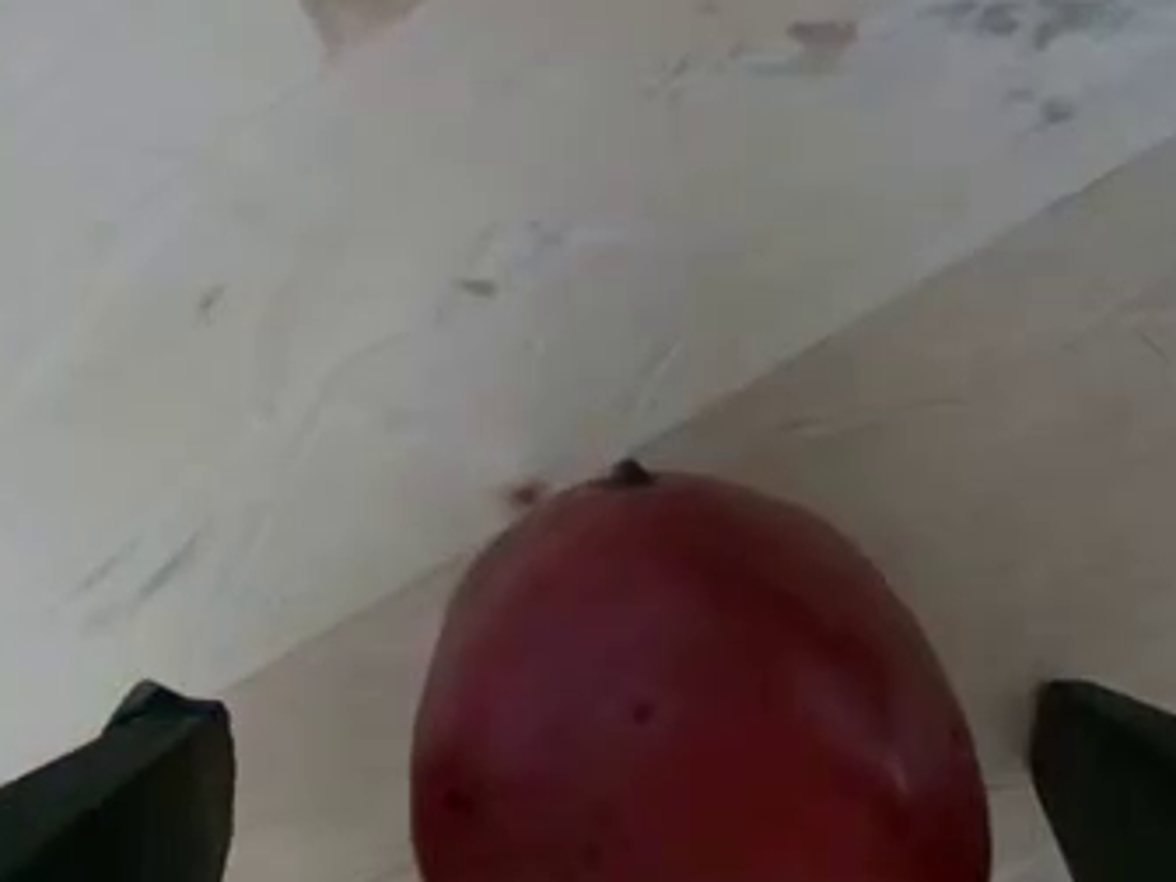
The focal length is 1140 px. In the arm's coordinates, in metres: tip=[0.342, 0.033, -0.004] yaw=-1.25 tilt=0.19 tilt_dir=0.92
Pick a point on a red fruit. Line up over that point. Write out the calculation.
Red fruit: pixel (705, 799)
Where the gripper would land: (635, 724)
Gap right in the picture ≈ 0.005 m
Gap up in the picture ≈ 0.010 m, ignoring height (the point only appears below the landing spot because of the viewpoint)
Picture right, in the arm's axes = (cos(yaw), sin(yaw)) = (cos(-1.25), sin(-1.25)) = (0.315, -0.949)
Picture up, in the arm's axes = (-sin(yaw), cos(yaw)) = (0.949, 0.315)
Move = gap right * picture right + gap up * picture up = 0.005 * (0.315, -0.949) + 0.010 * (0.949, 0.315) = (0.011, -0.002) m
New position = tip + move = (0.342, 0.033) + (0.011, -0.002) = (0.353, 0.031) m
Length of the move = sqrt(0.011^2 + (-0.002)^2) = 0.011 m
Lined up to begin with (within 0.02 m)? 0.011 < 0.02, so yes
